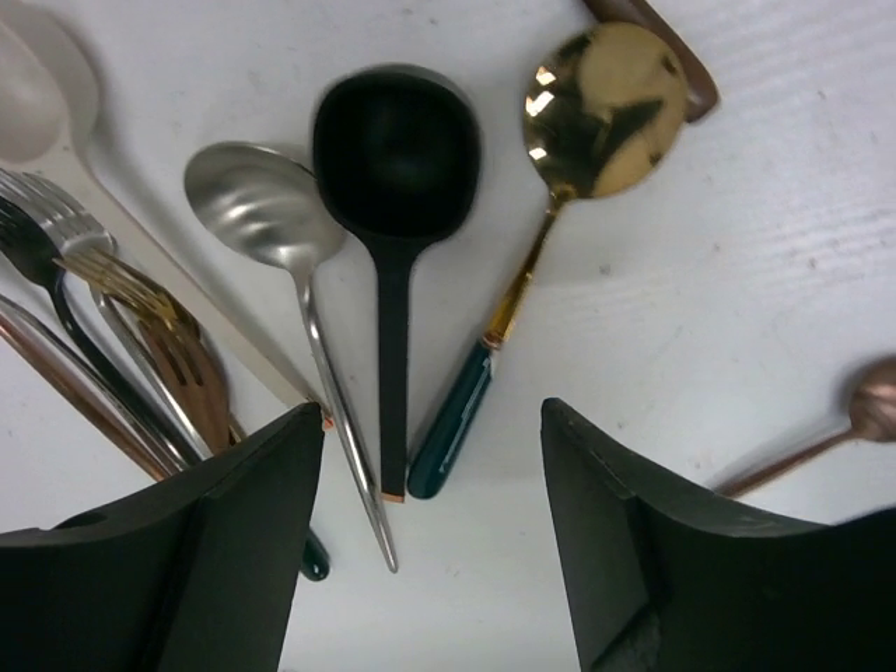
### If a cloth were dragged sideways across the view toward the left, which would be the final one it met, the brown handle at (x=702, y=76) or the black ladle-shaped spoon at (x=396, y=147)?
The black ladle-shaped spoon.

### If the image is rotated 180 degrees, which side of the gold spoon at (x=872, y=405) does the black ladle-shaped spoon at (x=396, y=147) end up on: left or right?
Right.

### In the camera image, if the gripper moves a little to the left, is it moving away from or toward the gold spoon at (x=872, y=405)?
Away from.

